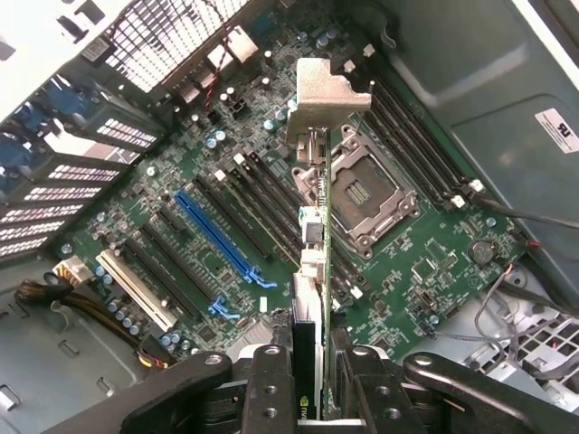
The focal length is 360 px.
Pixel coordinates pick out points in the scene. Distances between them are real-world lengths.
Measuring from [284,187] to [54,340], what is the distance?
8.09 inches

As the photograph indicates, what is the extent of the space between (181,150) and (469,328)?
0.31 m

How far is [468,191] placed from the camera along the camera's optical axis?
0.29 meters

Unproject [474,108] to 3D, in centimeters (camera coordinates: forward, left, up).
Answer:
(25.4, -13.4, 8.1)

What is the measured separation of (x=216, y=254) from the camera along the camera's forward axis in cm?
31.0

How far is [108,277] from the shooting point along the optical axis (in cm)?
30.0

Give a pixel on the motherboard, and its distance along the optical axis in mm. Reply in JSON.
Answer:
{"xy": [426, 272], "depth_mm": 318}

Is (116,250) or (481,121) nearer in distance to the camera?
(481,121)

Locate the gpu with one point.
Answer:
[311, 234]

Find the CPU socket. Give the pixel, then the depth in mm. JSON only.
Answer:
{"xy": [365, 195], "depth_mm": 307}

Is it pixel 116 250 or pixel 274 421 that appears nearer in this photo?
pixel 274 421

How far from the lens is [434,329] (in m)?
0.33

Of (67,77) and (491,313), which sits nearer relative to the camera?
(67,77)

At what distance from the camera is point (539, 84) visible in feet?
0.63

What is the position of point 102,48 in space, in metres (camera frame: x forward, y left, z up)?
(0.164, 0.087, 0.081)

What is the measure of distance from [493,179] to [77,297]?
0.36 meters

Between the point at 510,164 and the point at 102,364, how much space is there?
34.5 cm

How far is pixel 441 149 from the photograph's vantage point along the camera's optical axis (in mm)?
303

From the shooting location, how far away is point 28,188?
8.05 inches

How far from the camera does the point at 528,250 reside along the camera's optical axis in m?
0.33
